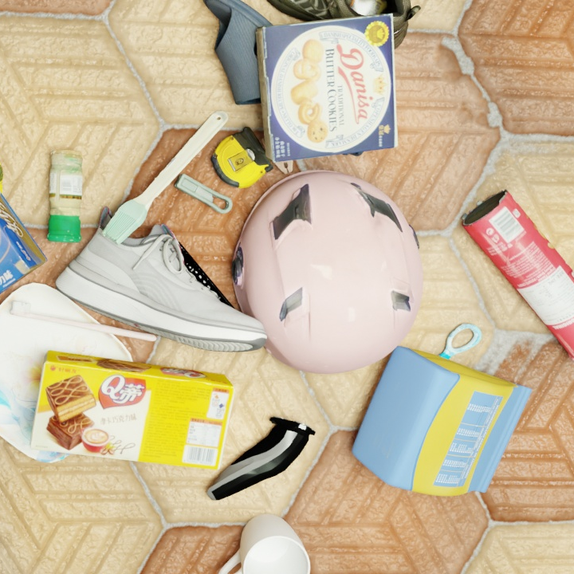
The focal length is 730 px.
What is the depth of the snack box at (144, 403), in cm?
88.8
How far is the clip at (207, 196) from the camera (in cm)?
91.2
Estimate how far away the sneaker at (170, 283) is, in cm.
86.9
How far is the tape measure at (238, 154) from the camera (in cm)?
89.9
